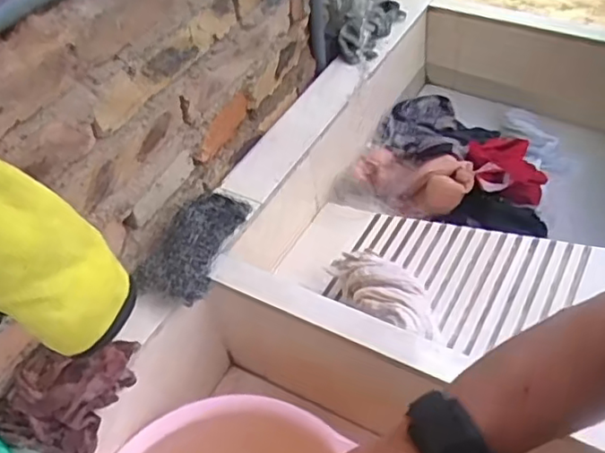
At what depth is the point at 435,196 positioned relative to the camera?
92.7 centimetres

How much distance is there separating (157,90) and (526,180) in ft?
1.900

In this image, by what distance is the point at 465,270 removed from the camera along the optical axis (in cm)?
77.0

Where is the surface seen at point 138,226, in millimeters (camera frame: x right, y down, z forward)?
(-185, 1, 697)

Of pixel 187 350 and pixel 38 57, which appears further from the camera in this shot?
pixel 187 350

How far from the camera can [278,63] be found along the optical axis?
875mm

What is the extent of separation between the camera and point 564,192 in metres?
1.048

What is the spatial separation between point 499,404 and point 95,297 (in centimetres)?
27.0

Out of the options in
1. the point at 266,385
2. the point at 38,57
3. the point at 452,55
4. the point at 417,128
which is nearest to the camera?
the point at 38,57

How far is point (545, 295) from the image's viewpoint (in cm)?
71.3

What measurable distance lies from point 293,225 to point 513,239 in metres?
0.306

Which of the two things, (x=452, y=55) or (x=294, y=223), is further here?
(x=452, y=55)

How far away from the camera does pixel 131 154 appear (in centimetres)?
64.0

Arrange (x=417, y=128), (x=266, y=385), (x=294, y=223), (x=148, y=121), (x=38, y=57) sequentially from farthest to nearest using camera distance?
1. (x=417, y=128)
2. (x=294, y=223)
3. (x=266, y=385)
4. (x=148, y=121)
5. (x=38, y=57)

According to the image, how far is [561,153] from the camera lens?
41.49 inches

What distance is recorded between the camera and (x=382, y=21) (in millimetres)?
1091

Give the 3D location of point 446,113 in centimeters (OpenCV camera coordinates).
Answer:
(26.8, -21.0, 112.8)

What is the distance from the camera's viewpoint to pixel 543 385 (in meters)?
0.344

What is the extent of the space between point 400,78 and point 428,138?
278 millimetres

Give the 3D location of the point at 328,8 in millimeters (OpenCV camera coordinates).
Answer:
(43, -358, 1003)

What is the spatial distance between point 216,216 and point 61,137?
0.694 ft

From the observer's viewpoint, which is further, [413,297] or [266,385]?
[266,385]

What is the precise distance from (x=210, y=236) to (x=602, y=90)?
35.81 inches
